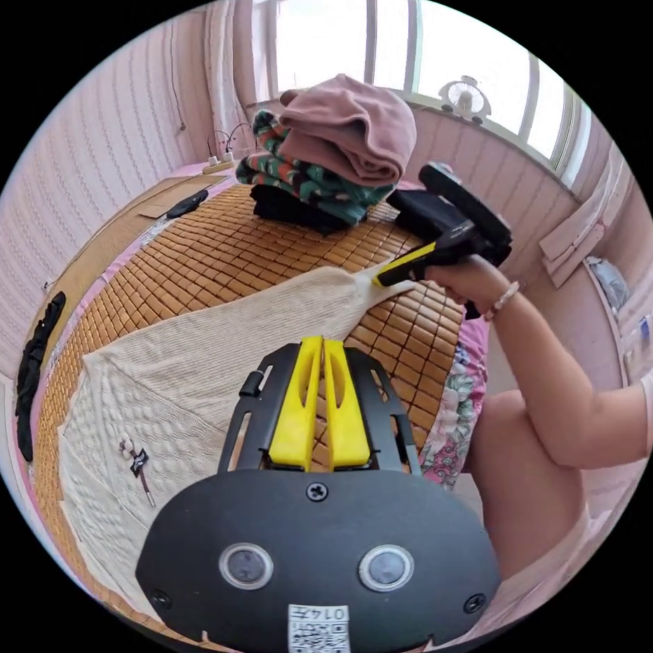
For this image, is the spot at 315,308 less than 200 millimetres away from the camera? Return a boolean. false
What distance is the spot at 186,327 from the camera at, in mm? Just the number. 269
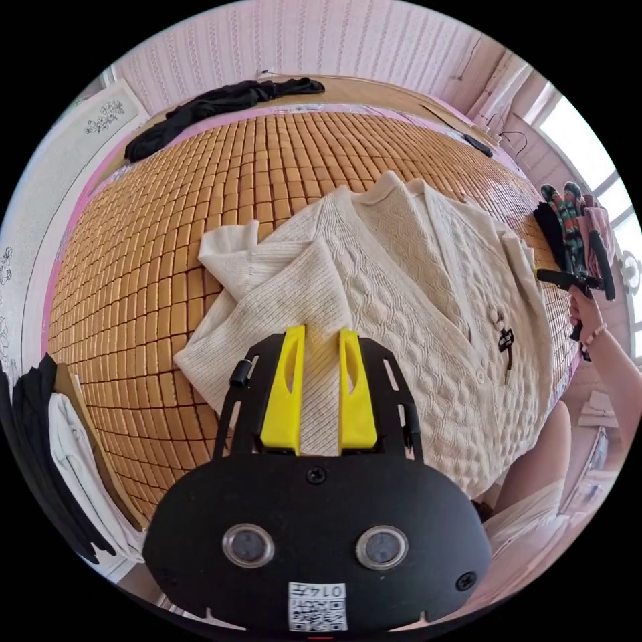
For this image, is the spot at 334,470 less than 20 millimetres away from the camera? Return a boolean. false
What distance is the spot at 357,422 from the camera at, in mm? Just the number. 67
